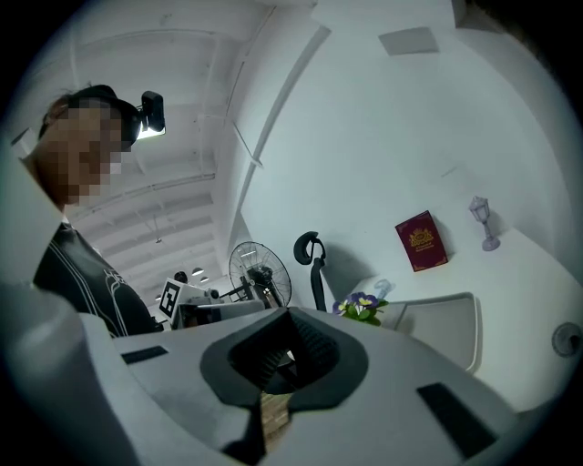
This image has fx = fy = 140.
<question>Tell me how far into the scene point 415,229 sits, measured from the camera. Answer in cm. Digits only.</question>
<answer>43.4</answer>
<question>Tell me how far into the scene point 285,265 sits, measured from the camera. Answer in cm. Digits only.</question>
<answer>143.3</answer>
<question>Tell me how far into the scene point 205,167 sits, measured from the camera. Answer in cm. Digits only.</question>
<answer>224.8</answer>
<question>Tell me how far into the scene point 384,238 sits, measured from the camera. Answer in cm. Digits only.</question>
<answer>59.3</answer>
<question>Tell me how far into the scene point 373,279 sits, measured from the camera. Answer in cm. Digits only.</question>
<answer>65.2</answer>
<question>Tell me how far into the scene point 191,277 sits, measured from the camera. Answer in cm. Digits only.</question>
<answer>470.6</answer>
